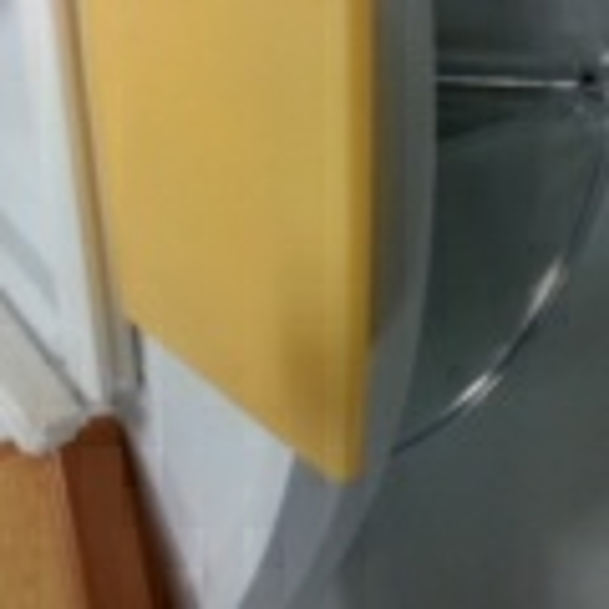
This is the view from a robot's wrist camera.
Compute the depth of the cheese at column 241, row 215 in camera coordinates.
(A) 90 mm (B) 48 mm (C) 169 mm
(A)
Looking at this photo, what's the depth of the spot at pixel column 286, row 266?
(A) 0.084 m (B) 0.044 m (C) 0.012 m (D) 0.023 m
(A)
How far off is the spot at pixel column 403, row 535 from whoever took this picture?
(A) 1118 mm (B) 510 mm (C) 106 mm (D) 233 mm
(D)
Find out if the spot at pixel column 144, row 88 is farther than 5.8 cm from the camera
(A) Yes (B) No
(A)
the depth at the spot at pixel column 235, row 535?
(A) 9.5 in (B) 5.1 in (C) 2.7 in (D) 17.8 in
(B)
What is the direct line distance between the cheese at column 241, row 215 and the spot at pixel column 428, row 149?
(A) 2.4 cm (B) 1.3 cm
(A)
